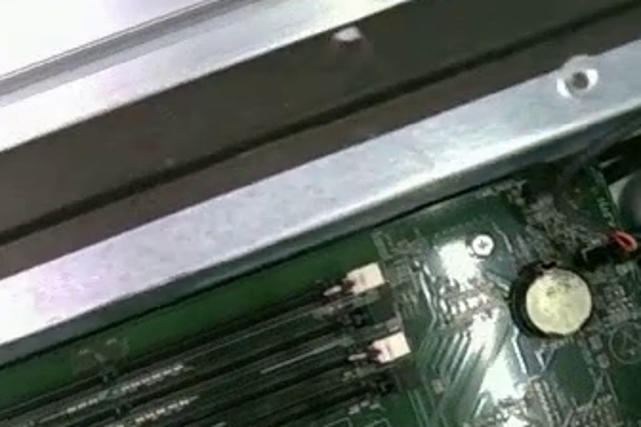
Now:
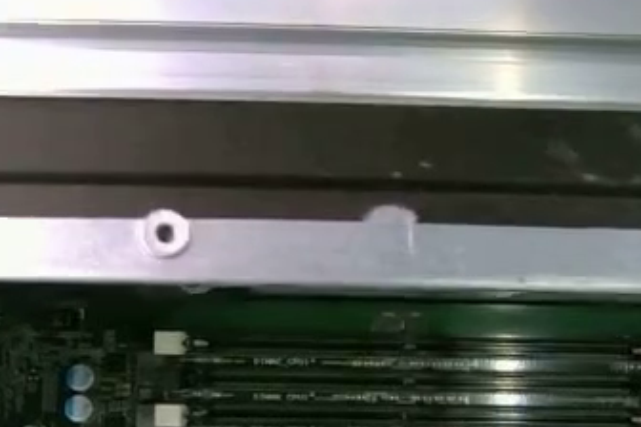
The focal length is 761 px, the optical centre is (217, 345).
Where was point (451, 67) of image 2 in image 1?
[82, 87]
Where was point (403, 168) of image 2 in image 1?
moved
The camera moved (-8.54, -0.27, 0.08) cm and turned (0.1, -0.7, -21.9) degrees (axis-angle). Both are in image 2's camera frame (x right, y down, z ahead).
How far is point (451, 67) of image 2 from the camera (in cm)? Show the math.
Same point in image 1: (82, 87)
Lens distortion: small
Corrected for the turn = (82, 87) rotated by (-0.1, 0.7, 21.9) degrees = (197, 59)
Shift in x = 197 − 451 = -254 px
Pixels from centre = 197 − 217 = -20 px
Depth = (focal length × move right − pixels from centre × move ahead) / shift = (761 × (-8.54) − (-20) × 0.08) / (-254) = (-6498.94 − (-1.6)) / (-254) = -6497.34 / (-254) = 25.6 cm
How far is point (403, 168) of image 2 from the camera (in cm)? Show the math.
Same point in image 1: it moved, so can't triangulate
Depth ≈ 7.6 cm
